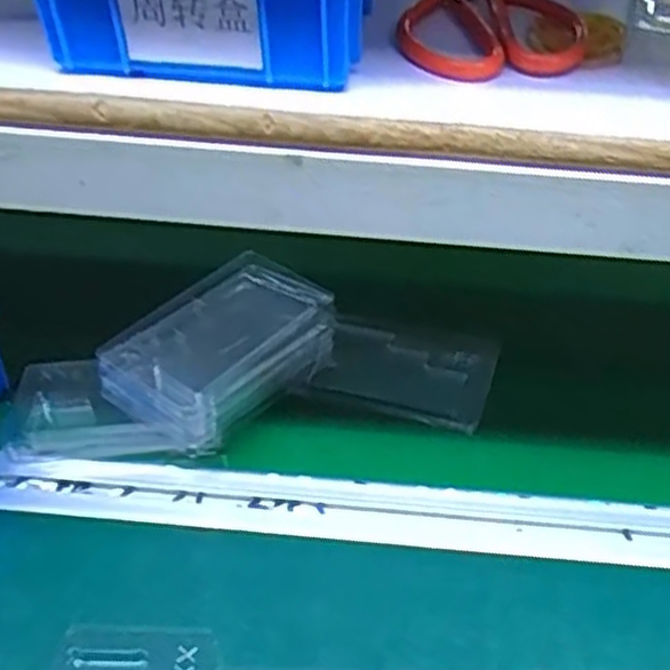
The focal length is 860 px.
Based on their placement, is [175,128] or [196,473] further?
[196,473]

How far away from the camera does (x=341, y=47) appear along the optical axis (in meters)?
0.352

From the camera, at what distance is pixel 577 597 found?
0.438 m

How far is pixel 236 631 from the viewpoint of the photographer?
0.421 meters

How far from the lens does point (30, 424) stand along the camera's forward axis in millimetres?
524

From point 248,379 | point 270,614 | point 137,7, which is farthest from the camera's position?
point 248,379

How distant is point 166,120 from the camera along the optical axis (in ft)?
1.183

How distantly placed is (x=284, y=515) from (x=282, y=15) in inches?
10.65

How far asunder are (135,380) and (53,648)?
16.4cm

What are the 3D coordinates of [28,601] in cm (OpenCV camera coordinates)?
(-15.4, 13.6, 43.7)

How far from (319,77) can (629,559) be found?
1.006 ft

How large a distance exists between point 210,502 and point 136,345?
100 mm

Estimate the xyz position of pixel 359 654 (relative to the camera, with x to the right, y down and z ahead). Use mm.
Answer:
(12, 160, 414)

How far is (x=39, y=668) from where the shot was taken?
0.412 m

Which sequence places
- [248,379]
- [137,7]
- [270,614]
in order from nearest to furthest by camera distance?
[137,7]
[270,614]
[248,379]

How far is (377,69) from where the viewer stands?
0.377 m

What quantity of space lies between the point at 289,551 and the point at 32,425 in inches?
6.92

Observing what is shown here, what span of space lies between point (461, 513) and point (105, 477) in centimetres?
21.2

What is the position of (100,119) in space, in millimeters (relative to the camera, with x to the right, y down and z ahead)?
(-93, -85, 365)

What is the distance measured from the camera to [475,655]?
0.412 m

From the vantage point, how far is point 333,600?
1.441 ft

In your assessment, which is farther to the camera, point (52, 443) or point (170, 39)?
point (52, 443)

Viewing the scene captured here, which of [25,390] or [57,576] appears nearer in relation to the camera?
[57,576]
